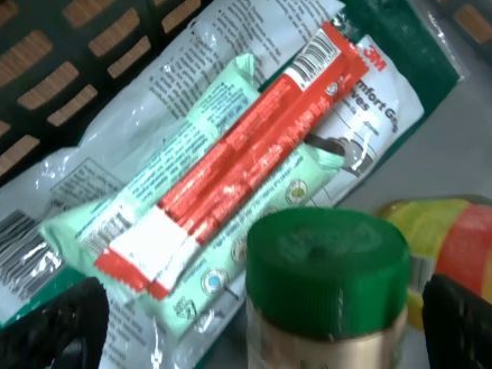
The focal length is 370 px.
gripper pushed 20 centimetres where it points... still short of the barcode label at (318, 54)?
No

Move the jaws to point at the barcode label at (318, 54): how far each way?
2.5 centimetres right; 4.4 centimetres up

